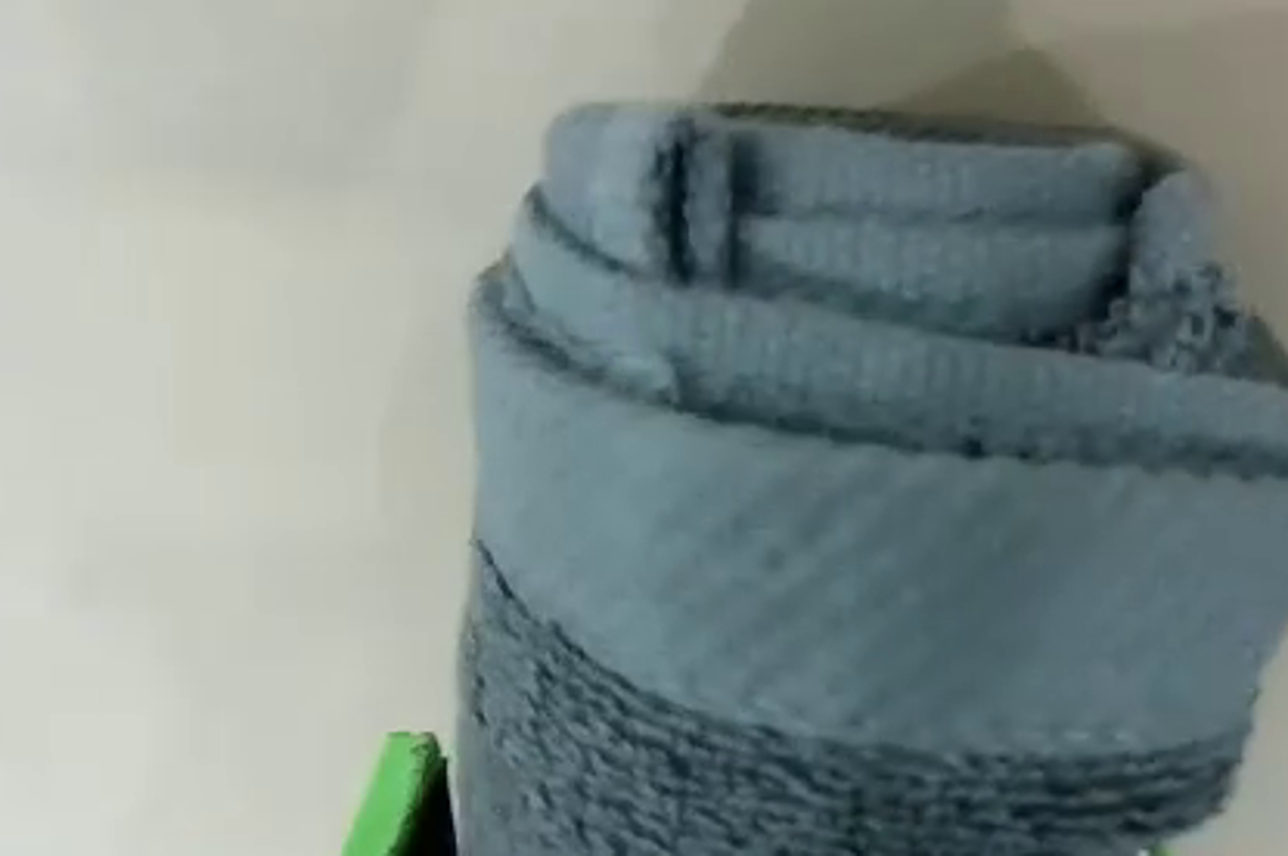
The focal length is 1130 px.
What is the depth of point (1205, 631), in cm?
8.0
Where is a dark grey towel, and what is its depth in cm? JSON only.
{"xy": [889, 603], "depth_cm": 7.5}
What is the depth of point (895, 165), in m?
0.08
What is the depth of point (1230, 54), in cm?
11.6
